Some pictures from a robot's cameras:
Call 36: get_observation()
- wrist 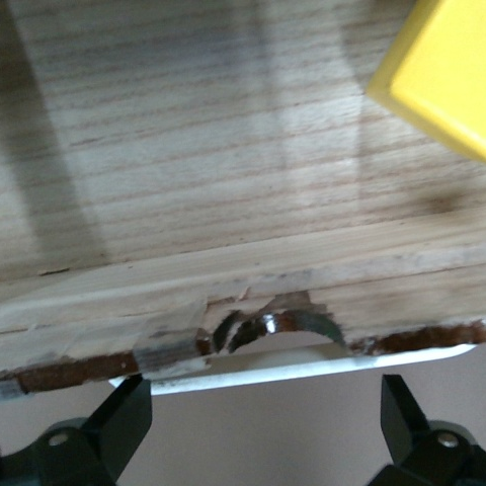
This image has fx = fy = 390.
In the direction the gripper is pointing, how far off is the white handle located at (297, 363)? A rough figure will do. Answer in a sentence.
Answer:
To be level with the white handle located at (297, 363), the gripper must still advance 9 millimeters.
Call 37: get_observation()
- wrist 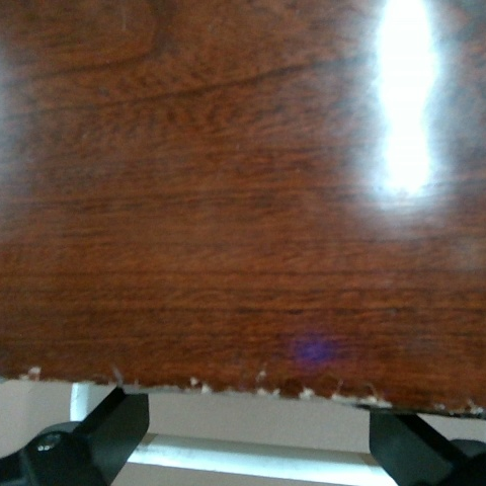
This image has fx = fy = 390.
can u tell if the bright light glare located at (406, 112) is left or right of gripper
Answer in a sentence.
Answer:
For alignment with the bright light glare located at (406, 112), the direction of travel is right.
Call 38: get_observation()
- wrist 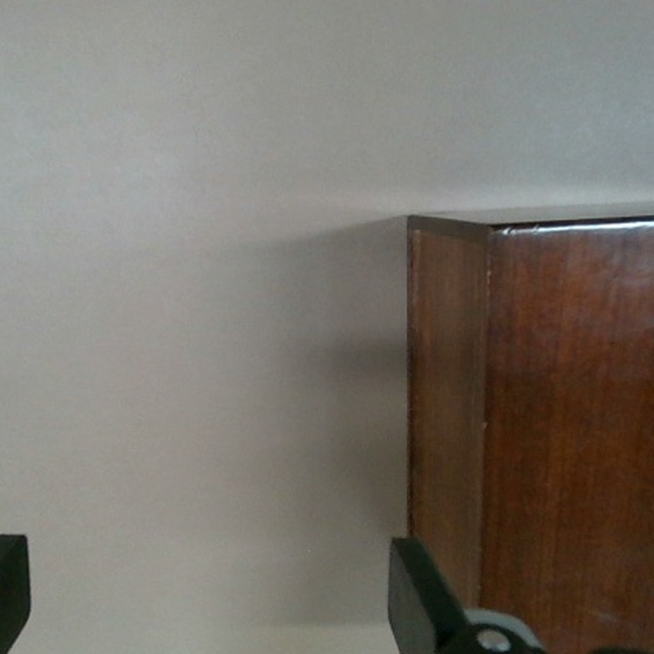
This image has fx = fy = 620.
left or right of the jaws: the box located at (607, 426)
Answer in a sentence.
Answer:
Relative to the gripper, the box located at (607, 426) is on the right.
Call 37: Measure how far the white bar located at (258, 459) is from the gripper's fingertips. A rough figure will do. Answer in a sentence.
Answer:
The straight-line distance between the gripper tips and the white bar located at (258, 459) is 25 millimeters.
